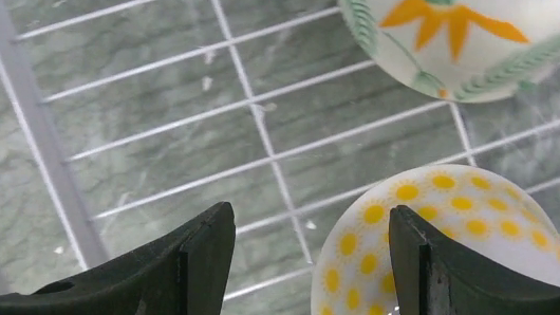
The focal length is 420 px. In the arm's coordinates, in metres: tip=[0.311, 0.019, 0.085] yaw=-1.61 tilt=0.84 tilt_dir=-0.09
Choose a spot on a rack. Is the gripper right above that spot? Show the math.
Rack: pixel (34, 123)
Spot straight below the gripper: (312, 187)
Gap right in the picture ≈ -0.145 m
Gap up in the picture ≈ 0.033 m
Picture right, in the arm's axes = (cos(yaw), sin(yaw)) = (cos(-1.61), sin(-1.61)) = (-0.039, -0.999)
Picture up, in the arm's axes = (-sin(yaw), cos(yaw)) = (0.999, -0.039)
Move = gap right × picture right + gap up × picture up = -0.145 × (-0.039, -0.999) + 0.033 × (0.999, -0.039) = (0.039, 0.144) m
New position = tip + move = (0.311, 0.019) + (0.039, 0.144) = (0.350, 0.163) m
Length of the move = √(0.039² + 0.144²) = 0.149 m
Lined up (within 0.02 m)? 0.149 ≥ 0.02, so no
